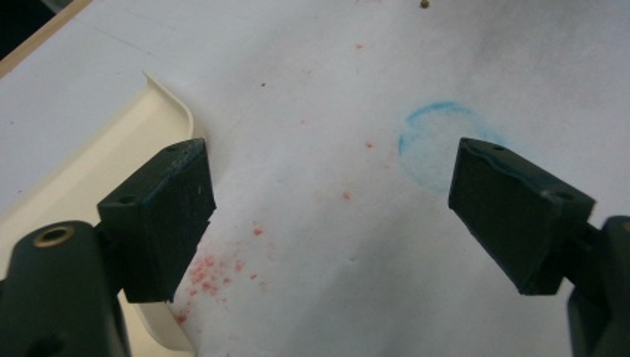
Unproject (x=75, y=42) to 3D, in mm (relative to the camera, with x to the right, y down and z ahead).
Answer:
(-229, -130, 305)

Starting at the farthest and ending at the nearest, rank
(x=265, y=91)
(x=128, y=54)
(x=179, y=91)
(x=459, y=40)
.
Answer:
(x=128, y=54)
(x=179, y=91)
(x=265, y=91)
(x=459, y=40)

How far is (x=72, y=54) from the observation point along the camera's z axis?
11.68 inches

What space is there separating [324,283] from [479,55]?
140mm

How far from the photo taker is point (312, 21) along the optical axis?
0.22m

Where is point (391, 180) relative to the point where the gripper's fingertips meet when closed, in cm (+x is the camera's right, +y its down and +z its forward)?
(3.1, 0.6, 4.2)

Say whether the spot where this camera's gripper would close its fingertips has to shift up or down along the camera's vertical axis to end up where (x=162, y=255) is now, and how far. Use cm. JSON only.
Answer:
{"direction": "down", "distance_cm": 2.3}

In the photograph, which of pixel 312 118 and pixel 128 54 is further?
pixel 128 54

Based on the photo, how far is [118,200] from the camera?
0.07m

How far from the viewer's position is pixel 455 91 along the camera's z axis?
163mm

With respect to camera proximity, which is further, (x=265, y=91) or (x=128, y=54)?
(x=128, y=54)

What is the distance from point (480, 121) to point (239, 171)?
12.4 cm

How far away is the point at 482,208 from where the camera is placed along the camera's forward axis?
8.5 cm

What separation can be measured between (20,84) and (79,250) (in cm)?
33.5

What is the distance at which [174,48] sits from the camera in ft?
0.83

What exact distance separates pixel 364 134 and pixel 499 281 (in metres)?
0.09

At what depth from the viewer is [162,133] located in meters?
0.21

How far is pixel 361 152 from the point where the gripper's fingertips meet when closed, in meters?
0.06

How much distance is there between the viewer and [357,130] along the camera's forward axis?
16.8 cm

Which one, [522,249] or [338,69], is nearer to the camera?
[522,249]

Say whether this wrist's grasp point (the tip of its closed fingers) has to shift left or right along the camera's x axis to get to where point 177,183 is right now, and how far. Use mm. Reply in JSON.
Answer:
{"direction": "left", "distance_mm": 42}

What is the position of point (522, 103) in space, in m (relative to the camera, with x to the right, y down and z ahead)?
(0.097, -0.035, 0.150)

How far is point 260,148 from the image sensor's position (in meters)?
0.18

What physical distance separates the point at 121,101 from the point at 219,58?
82mm

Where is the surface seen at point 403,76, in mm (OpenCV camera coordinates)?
(48, -56, 176)

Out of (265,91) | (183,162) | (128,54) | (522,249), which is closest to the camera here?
(522,249)

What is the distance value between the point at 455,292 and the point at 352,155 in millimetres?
76
